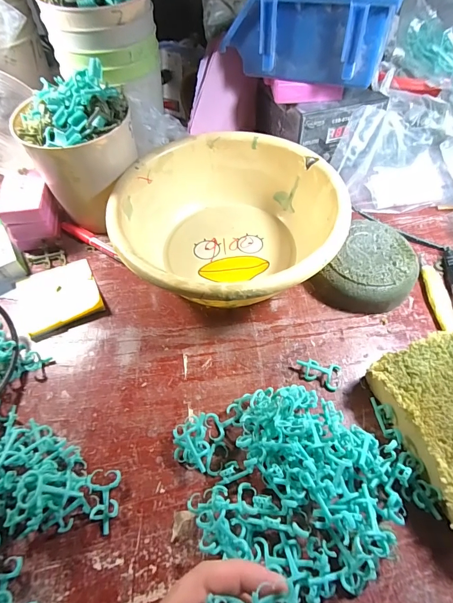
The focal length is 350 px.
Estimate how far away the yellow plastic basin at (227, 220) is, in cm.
36.7
